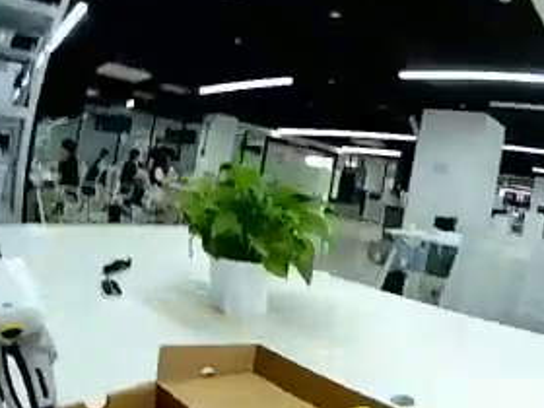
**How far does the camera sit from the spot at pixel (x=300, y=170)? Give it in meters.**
About 5.435 m

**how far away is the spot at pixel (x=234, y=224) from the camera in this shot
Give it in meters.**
About 0.830 m

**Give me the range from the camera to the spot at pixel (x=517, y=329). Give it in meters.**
About 0.926 m

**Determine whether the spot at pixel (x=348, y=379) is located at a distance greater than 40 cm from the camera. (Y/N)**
Y

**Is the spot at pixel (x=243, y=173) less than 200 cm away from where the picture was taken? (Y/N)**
Y

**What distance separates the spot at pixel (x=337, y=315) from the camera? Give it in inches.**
About 38.9 in

